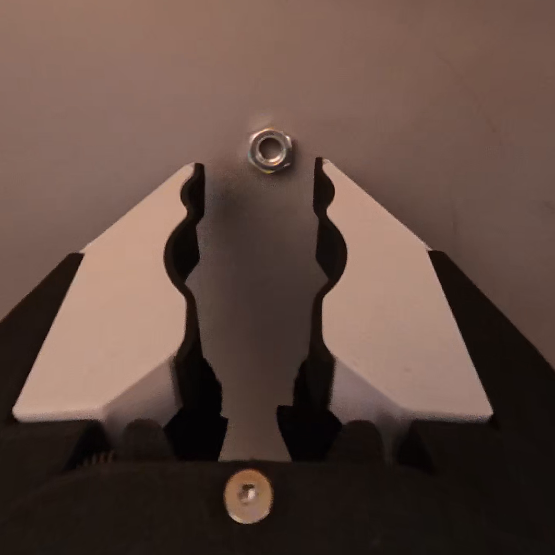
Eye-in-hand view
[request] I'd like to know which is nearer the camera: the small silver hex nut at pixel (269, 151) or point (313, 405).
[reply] The small silver hex nut at pixel (269, 151) is nearer the lens.
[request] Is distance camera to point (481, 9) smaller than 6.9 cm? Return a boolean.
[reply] False
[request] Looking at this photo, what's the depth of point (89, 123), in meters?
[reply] Point (89, 123) sits about 0.152 m away.
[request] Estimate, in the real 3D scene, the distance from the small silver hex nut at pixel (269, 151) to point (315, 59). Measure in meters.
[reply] Best guess: 0.039 m.
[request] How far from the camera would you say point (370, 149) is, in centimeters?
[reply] Depth: 16.3 cm.
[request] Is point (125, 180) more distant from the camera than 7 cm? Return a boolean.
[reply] True
